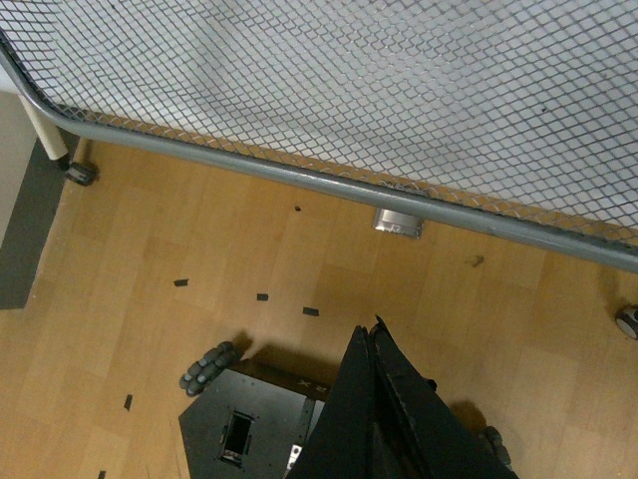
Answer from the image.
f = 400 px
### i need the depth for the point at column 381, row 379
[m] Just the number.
0.079

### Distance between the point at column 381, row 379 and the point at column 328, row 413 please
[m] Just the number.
0.015

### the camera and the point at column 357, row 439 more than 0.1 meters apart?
No.

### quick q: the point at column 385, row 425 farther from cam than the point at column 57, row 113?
No.

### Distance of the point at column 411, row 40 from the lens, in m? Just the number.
0.206

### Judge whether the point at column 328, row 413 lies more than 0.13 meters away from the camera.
No.

